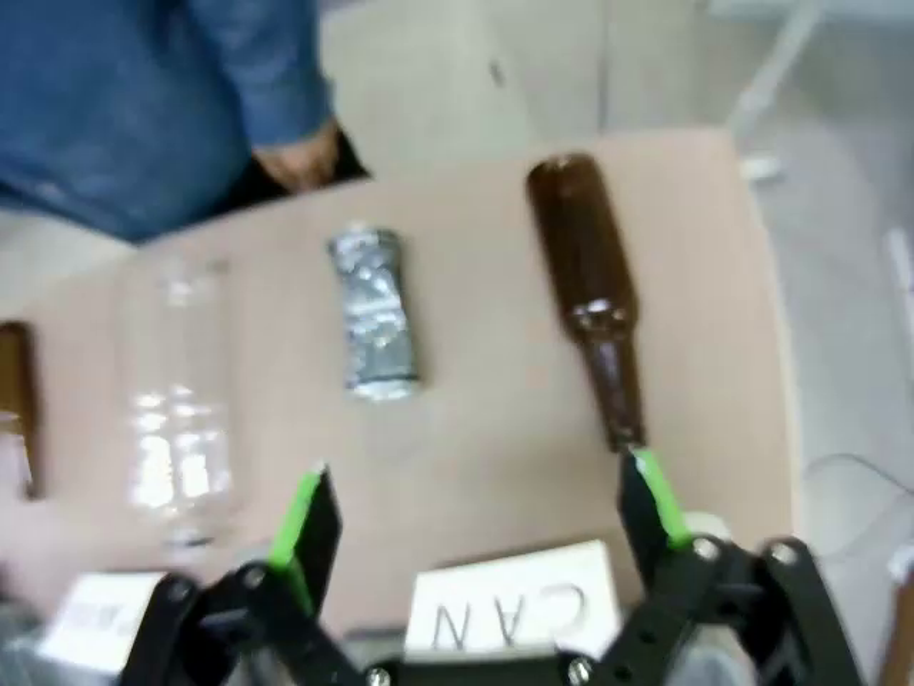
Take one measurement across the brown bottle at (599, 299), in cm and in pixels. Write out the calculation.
Actual size ≈ 5.0 cm
Opposite edges: (560, 310), (633, 291)
Size in the image = sqrt((633 - 560)^2 + (310 - 291)^2) = 75 px
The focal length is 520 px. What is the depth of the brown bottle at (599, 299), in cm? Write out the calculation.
Depth = focal length * actual size / size in the image = 520 * 5.0 / 75 = 34.7 cm
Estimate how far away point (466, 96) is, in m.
1.306
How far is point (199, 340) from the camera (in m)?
0.422
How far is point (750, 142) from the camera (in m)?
1.171
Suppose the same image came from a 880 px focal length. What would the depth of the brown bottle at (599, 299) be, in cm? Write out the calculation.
Depth = focal length * actual size / size in the image = 880 * 5.0 / 75 = 58.7 cm
